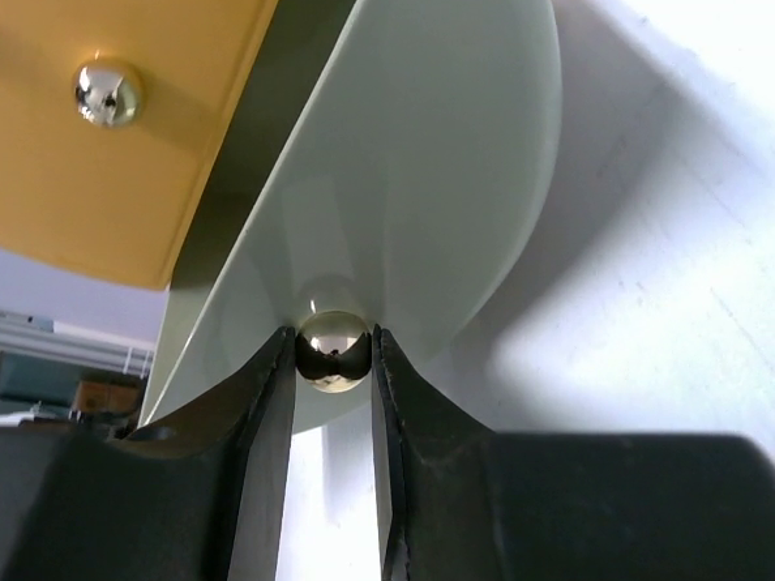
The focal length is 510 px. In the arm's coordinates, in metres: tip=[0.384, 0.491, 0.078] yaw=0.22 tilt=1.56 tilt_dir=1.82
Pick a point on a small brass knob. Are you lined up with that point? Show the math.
Small brass knob: at (333, 341)
Spot straight below the gripper: (479, 382)
Offset right in the picture: about 0.012 m, ignoring height (the point only appears left of the landing spot because of the viewpoint)
Offset up in the picture: about -0.009 m, ignoring height (the point only appears above the landing spot because of the viewpoint)
Picture right, in the arm's axes = (cos(yaw), sin(yaw)) = (cos(0.22), sin(0.22)) = (0.976, 0.218)
Picture up, in the arm's axes = (-sin(yaw), cos(yaw)) = (-0.218, 0.976)
Move = offset right * picture right + offset up * picture up = 0.012 * (0.976, 0.218) + (-0.009) * (-0.218, 0.976) = (0.014, -0.006) m
Target = tip + move = (0.384, 0.491) + (0.014, -0.006) = (0.398, 0.485) m
Distance to move = sqrt(0.014^2 + (-0.006)^2) = 0.015 m
Lined up (within 0.02 m)? 0.015 < 0.02, so yes
